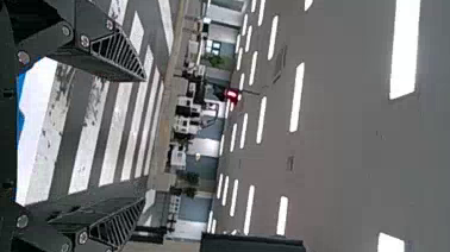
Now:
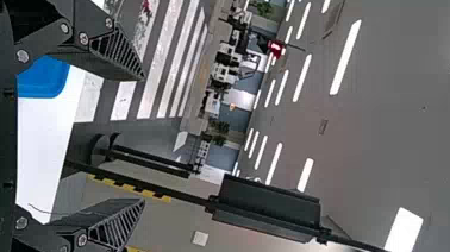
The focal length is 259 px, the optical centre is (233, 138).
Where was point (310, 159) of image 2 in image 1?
[284, 197]
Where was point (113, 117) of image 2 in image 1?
[72, 189]
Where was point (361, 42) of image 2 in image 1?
[308, 81]
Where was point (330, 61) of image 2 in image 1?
[284, 101]
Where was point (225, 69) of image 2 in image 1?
[186, 120]
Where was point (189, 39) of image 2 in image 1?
[147, 98]
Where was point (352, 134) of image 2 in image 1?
[319, 167]
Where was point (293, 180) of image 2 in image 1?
[271, 221]
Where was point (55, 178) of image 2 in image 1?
out of view
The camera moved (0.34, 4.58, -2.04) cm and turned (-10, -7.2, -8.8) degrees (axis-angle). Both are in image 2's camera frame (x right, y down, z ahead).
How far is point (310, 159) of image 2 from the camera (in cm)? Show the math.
Match in image 1: (284, 197)
Lens distortion: small
Without the rotation = (284, 197) rotated by (10, 7.2, 8.8) degrees = (311, 162)
Shift in y = 162 - 159 = 3 px, too small to triangulate
Estimated depth ≈ 429.5 cm
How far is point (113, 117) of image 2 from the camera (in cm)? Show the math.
Match in image 1: (72, 189)
Lens distortion: small
Without the rotation = (72, 189) rotated by (10, 7.2, 8.8) degrees = (113, 121)
Shift in y = 121 - 117 = 4 px, too small to triangulate
Estimated depth ≈ 243.2 cm
